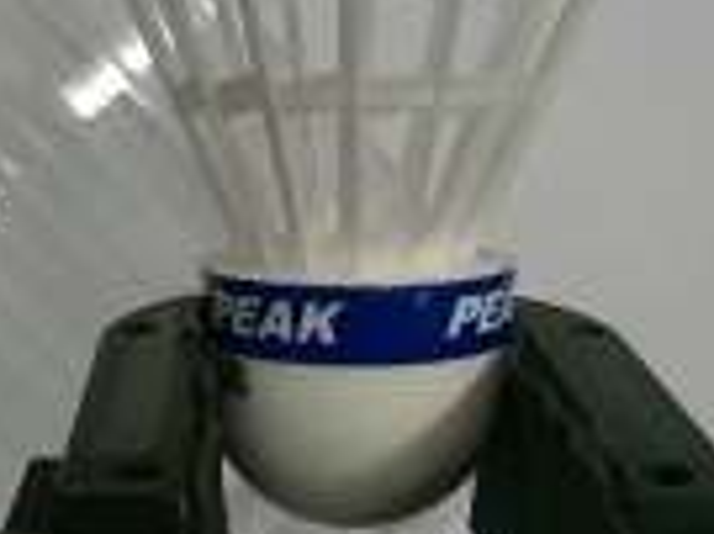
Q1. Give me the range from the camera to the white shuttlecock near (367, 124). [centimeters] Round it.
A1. It's 9cm away.

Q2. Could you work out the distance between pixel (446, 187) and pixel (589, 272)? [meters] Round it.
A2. 0.22m or so.

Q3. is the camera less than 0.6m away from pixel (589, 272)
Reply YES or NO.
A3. YES

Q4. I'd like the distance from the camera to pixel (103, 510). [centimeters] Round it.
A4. About 7cm from the camera.

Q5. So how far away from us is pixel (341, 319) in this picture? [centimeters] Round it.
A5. 9cm.

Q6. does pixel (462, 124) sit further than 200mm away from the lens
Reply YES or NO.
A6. NO

